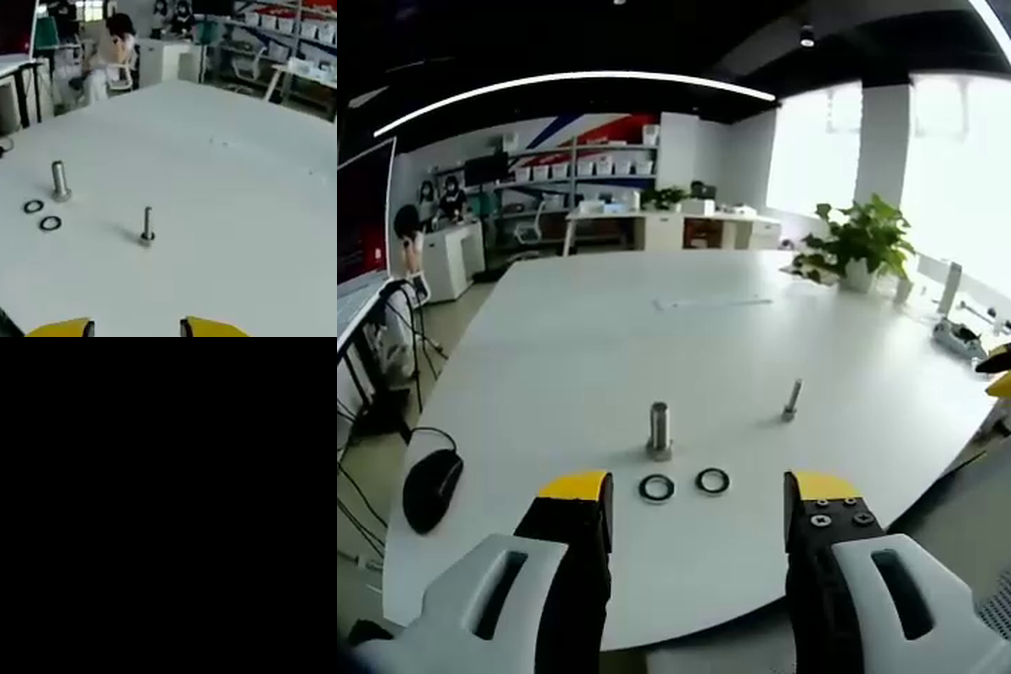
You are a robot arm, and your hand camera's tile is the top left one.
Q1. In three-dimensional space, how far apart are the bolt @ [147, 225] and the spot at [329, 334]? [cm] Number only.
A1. 27.7

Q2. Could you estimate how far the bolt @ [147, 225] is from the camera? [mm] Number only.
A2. 348

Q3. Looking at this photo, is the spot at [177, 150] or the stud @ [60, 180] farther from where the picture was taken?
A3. spot at [177, 150]

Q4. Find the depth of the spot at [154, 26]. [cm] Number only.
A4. 543.7

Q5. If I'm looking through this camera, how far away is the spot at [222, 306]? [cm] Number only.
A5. 28.7

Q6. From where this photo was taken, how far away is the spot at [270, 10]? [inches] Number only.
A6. 180.4

